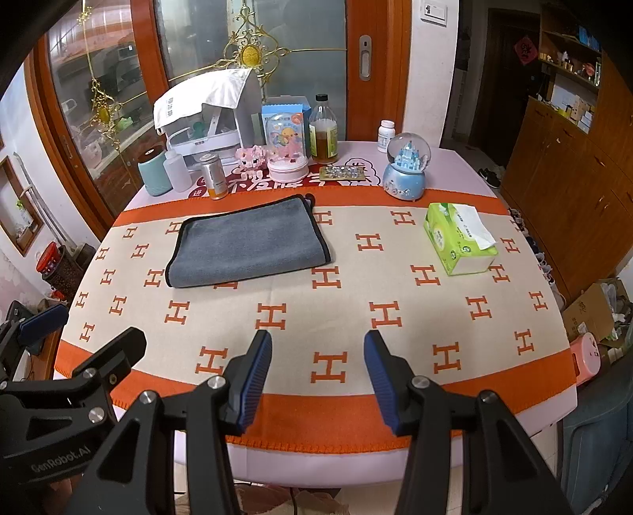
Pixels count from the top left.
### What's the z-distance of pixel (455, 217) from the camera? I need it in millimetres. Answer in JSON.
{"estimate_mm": 386}

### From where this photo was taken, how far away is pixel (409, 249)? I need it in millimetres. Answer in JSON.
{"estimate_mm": 434}

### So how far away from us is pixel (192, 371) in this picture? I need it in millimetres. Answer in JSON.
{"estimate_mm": 309}

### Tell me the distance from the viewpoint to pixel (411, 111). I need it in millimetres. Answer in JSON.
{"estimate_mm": 639}

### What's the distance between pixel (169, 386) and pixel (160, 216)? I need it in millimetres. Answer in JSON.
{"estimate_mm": 455}

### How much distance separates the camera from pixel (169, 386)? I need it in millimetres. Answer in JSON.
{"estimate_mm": 292}

